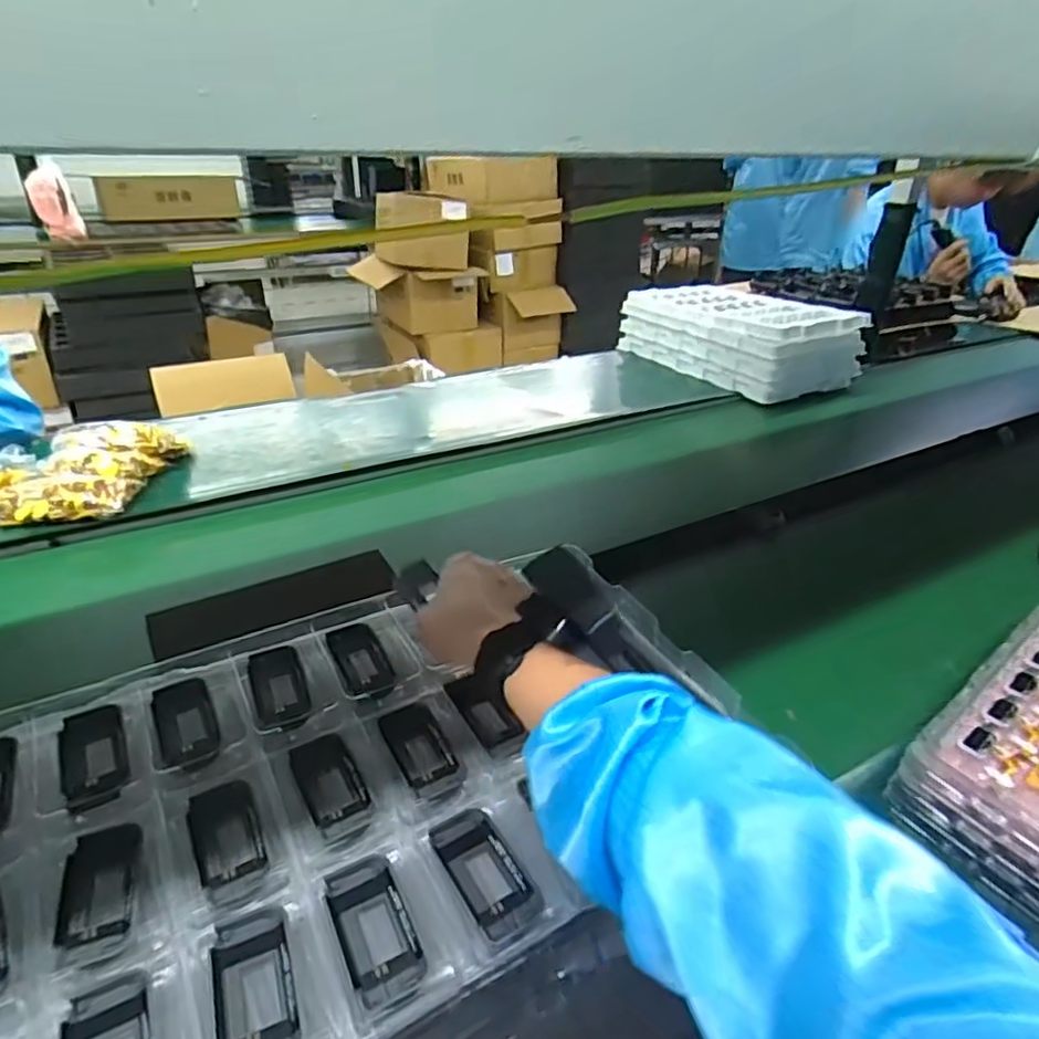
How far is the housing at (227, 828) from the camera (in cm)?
40.6
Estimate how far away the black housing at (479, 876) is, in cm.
39.3
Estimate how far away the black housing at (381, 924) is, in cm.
34.1
